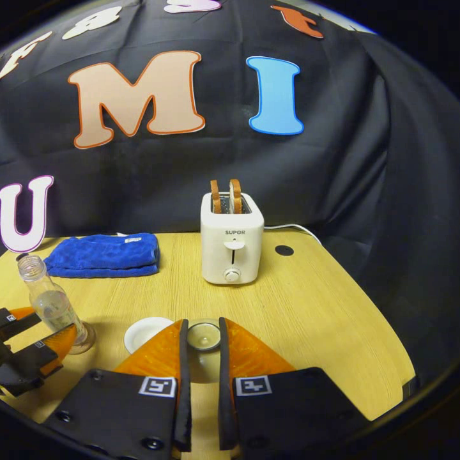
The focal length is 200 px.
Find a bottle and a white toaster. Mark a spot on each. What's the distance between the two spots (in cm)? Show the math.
Bottle: pixel (51, 304), depth ≈ 19.3 cm
White toaster: pixel (230, 230), depth ≈ 36.4 cm
Gap across the image ≈ 26.5 cm
Depth gap = 36.4 − 19.3 = 17.1 cm
Straight-line distance = √(gap across the image² + depth gap²) = √(26.5² + 17.1²) = 31.5 cm
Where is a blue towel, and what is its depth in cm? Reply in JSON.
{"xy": [96, 256], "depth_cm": 49.4}
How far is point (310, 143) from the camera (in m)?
0.486
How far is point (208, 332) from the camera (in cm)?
12.7
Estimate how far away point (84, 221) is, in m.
0.633
